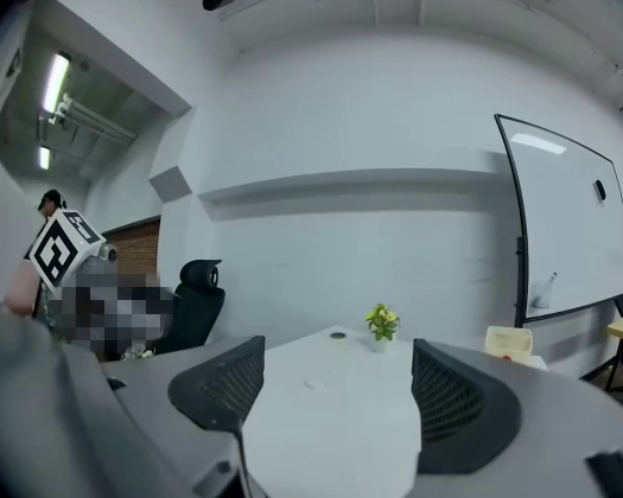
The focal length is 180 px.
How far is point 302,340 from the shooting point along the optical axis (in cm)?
64.0

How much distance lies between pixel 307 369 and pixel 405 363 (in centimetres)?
27.8

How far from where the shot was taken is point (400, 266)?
811 mm

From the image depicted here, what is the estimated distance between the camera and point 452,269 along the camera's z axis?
72.4 centimetres

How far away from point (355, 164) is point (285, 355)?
2.725 feet

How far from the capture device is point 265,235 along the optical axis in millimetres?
1057

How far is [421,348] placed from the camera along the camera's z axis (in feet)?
0.219

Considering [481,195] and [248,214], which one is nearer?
[481,195]

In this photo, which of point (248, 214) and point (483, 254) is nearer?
point (483, 254)

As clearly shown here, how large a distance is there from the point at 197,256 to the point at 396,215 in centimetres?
125.1

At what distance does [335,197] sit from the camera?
3.090ft

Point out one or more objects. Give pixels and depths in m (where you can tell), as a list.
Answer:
- faint disc (311, 383): 0.374 m
- small potted plant (382, 323): 0.494 m
- whiteboard (564, 231)

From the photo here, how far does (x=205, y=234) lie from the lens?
1185mm

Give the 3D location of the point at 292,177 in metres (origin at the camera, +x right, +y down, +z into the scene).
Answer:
(-0.102, -0.365, 0.886)

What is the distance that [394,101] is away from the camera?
74.9 centimetres

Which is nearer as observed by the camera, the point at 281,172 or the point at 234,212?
the point at 281,172

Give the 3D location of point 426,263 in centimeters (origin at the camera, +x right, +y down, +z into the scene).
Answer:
(56.6, 7.3, 77.0)

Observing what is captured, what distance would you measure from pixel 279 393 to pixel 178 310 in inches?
32.75
